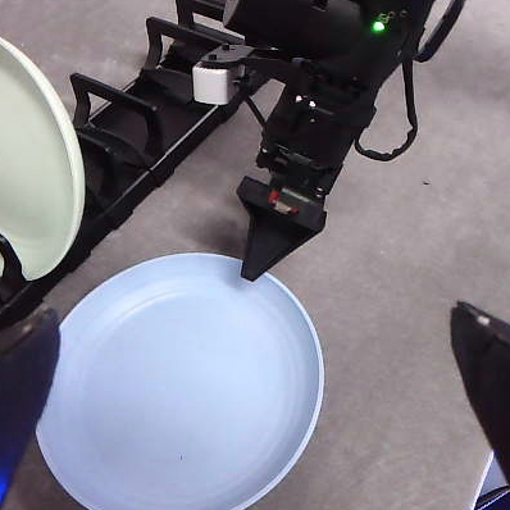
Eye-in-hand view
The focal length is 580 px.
In the hand cam, gripper up or down to aim squarely at the blue plate @ 185,391?

Down

Would the hand remain short of the blue plate @ 185,391 following a 17 in forward move along its axis?

No

Distance the end effector must still advance to come level with the long black plate rack @ 146,117?

About 16.0 in

Do you need to move left to be aligned with the long black plate rack @ 146,117?

Yes

lateral offset of the blue plate @ 185,391 from the gripper fingers?

Left by 2.1 in

